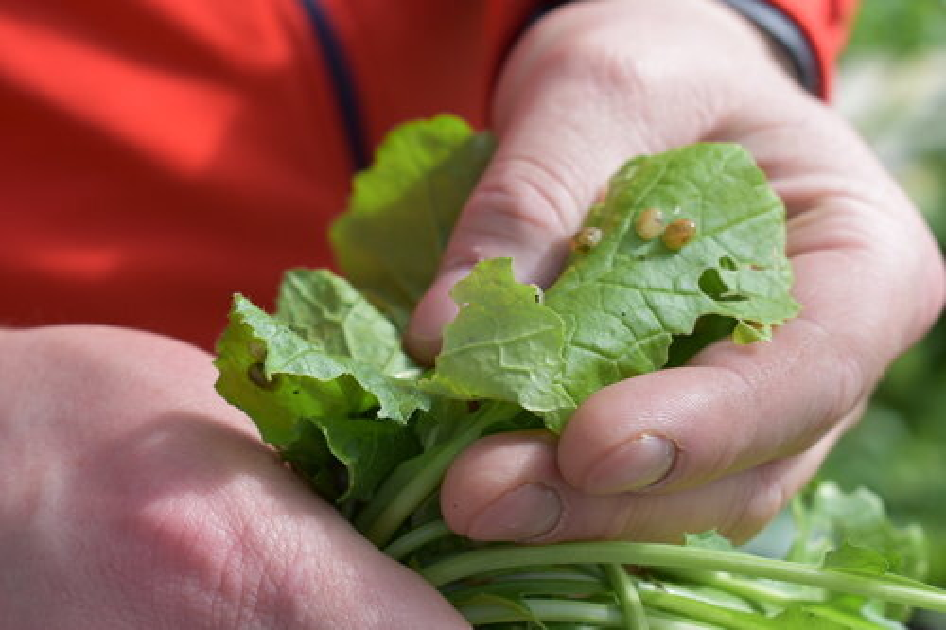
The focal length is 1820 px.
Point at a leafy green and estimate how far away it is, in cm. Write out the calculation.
Pixel: (627, 288)
Endpoints: (437, 390), (778, 201)
Apparent size = √((778 - 437)² + (390 - 201)²) = 390 px
Real size ≈ 6.0 cm
Distance = focal length · real size / apparent size = 1820 · 6.0 / 390 = 28.0 cm
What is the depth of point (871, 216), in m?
0.321
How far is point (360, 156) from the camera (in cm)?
39.7
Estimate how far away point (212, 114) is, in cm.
38.5
